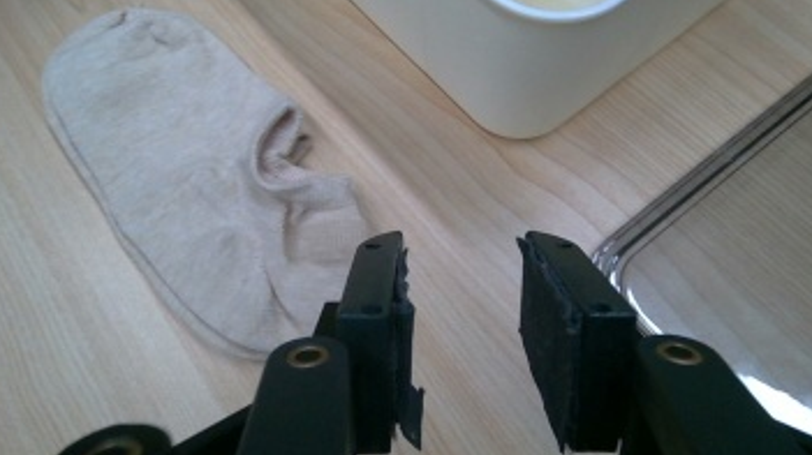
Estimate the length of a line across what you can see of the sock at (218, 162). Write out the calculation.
Actual size ≈ 9.1 cm
Opposite edges: (118, 234), (297, 106)
Size in pixels = √((297 - 118)² + (234 - 106)²) = 220 px
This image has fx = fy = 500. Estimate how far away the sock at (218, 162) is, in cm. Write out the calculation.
Distance from the camera = focal length × actual size / size in pixels = 500 × 9.1 / 220 = 20.7 cm
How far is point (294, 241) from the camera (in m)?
0.20
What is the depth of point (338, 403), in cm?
6.1
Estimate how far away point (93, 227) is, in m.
0.20
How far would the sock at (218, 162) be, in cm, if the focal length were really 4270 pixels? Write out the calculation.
Distance from the camera = focal length × actual size / size in pixels = 4270 × 9.1 / 220 = 176.6 cm
